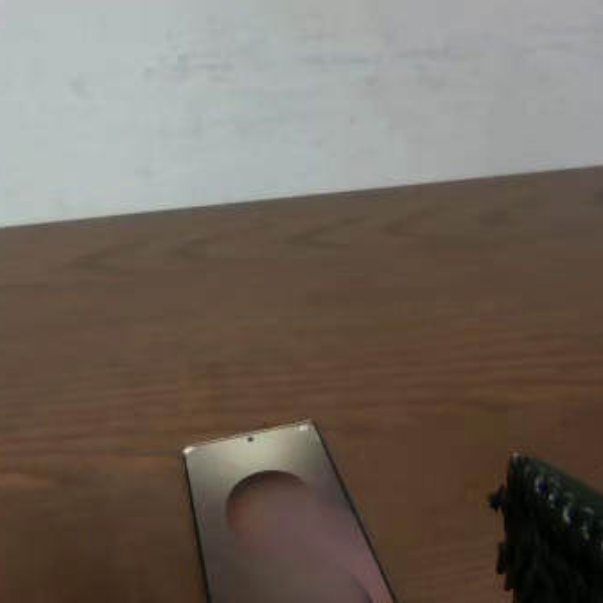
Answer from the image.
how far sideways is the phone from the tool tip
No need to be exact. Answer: right 2 cm
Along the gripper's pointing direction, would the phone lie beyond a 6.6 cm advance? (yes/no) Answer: yes
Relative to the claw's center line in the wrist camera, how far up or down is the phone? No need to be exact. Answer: down 16 cm
